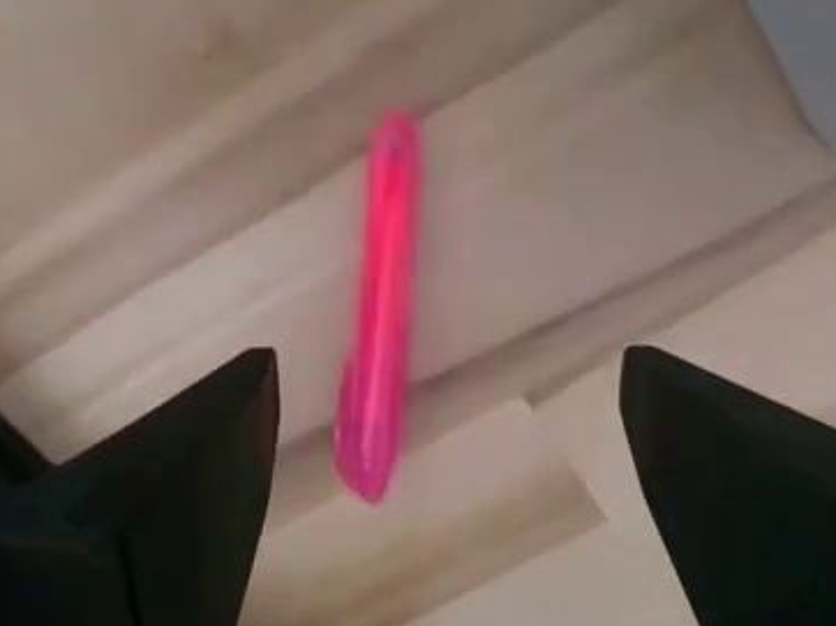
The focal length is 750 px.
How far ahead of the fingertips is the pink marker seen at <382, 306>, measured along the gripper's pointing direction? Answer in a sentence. The gripper's remaining advance to be level with the pink marker seen at <382, 306> is 0.048 m.
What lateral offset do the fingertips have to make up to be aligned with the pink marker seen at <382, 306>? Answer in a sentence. Lining my fingers up with the pink marker seen at <382, 306> takes a sideways move of 0.012 m left.
